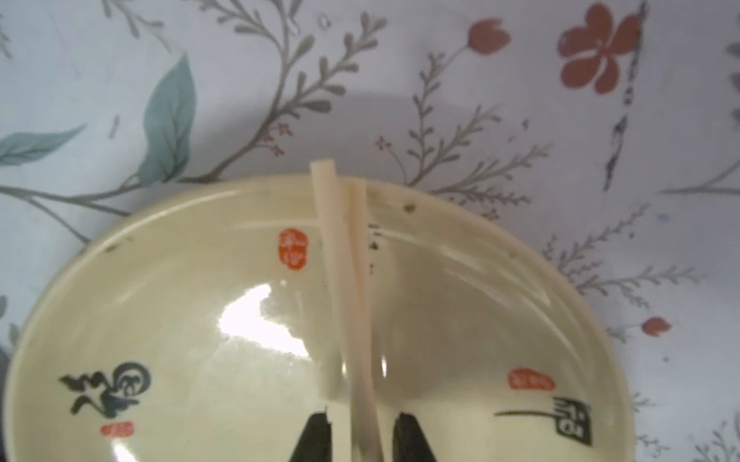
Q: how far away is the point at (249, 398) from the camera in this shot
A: 10.6 cm
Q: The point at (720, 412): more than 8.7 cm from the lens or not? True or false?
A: true
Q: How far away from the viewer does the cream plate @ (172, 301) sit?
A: 9.1 cm
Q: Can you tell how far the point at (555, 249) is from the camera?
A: 9.6 cm
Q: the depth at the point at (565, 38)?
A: 8.1 cm
